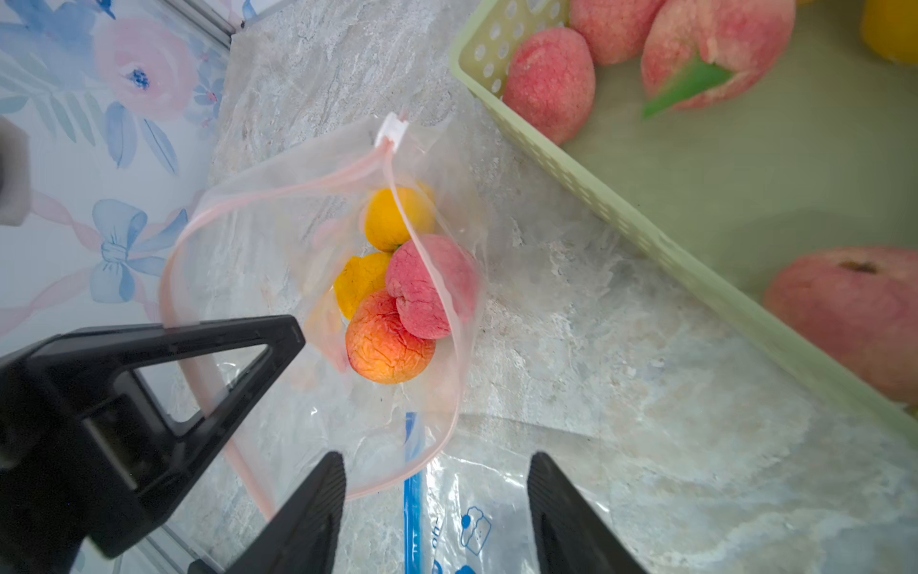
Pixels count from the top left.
Align with the green basket near <753, 182>: left or right?
=> right
What side-to-side motion aligns the claw with the peach near <550, 92> in millimeters? No need to be exact. Digits only. Positive means right.
=> 71
How far in front of the end effector tip, along its axis, is the peach near <550, 92> in millimeters? No need to be exact. Digits only.
=> 179
Along the gripper's pointing direction, how far is the fingertip plane from the green basket near <753, 182> in millimeters? No need to be exact. Digits only.
=> 143
